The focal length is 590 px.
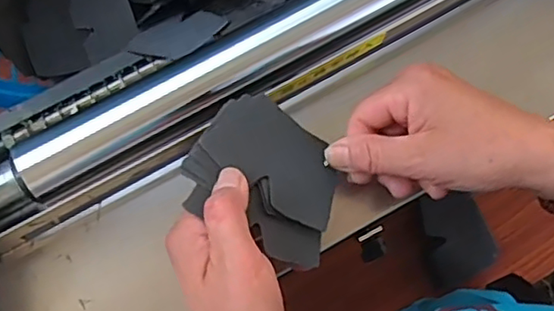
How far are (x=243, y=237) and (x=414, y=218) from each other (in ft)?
0.972

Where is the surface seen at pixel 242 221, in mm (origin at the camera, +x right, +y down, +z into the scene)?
(-18, 33, 303)

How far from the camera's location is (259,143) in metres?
0.340

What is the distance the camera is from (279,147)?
0.344 metres

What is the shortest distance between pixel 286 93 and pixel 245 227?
0.367 ft

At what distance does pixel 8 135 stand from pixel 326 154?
24.0 centimetres

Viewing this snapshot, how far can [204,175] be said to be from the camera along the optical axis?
0.323 m

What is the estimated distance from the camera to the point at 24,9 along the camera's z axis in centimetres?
52.2

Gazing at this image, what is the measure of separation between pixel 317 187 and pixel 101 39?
26.1 cm

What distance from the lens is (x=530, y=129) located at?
31.4 centimetres

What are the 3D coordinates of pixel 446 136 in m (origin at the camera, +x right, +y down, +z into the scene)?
(0.089, -0.010, 0.316)

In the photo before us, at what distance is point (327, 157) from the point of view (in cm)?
35.0

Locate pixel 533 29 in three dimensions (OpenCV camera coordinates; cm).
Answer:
(18.9, -9.3, 44.0)

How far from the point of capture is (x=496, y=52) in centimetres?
44.8

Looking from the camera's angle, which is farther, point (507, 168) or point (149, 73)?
point (149, 73)

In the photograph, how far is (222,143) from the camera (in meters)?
0.331

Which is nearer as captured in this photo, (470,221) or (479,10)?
(479,10)

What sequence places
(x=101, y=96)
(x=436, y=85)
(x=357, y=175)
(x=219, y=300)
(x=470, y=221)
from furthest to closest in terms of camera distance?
(x=470, y=221) > (x=101, y=96) > (x=357, y=175) > (x=436, y=85) > (x=219, y=300)

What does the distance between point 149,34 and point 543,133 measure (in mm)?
303

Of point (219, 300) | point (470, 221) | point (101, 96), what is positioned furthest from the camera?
point (470, 221)

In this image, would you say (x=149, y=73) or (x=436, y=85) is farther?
(x=149, y=73)

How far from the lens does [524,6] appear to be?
43.6cm

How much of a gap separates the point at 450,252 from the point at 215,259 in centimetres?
32.3
